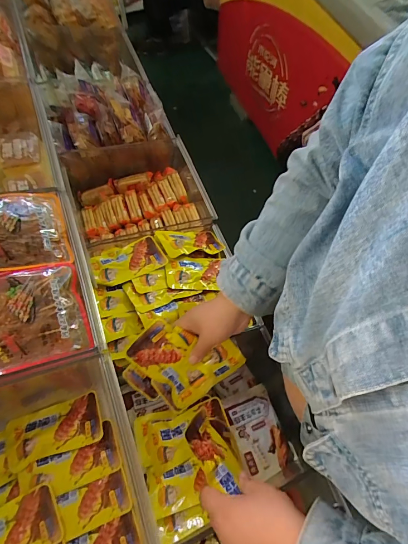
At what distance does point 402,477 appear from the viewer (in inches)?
7.75

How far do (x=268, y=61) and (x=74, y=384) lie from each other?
1.719 meters

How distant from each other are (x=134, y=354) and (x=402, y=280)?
1.174 feet

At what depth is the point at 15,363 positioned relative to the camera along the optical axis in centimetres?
33.6

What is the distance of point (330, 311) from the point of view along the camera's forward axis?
0.253 metres

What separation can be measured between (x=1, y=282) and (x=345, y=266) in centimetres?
35.9

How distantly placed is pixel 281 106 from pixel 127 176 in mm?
1100

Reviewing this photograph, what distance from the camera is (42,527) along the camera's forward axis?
424 mm

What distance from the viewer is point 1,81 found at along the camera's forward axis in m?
0.561

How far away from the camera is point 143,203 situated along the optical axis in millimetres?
822

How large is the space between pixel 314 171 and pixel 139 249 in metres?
0.359

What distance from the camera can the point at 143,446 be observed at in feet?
1.679

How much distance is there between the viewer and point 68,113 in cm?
78.2

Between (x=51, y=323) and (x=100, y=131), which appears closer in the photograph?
(x=51, y=323)

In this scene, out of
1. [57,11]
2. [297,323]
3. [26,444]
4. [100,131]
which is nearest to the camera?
[297,323]

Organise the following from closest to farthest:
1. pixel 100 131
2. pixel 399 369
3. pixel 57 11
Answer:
1. pixel 399 369
2. pixel 100 131
3. pixel 57 11

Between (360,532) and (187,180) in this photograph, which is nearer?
(360,532)

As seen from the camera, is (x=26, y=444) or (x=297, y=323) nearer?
(x=297, y=323)

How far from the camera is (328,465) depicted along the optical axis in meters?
0.280

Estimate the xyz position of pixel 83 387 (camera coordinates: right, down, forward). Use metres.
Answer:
(-0.192, 0.184, 0.511)

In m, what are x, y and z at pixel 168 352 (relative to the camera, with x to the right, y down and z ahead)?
(-0.051, 0.117, 0.465)

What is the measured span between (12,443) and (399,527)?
0.486 meters

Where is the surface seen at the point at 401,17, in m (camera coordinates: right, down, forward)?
(0.761, -0.985, 1.236)
